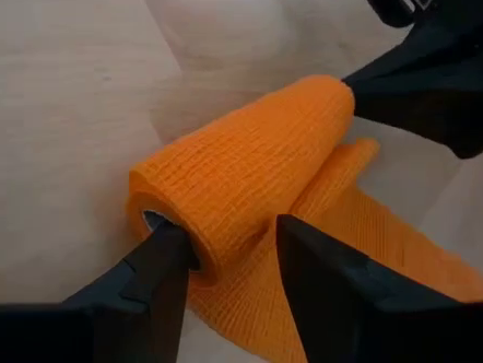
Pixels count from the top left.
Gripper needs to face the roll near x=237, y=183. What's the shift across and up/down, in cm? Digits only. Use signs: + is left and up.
(-0.1, +1.5)
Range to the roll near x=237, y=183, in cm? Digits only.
10.6
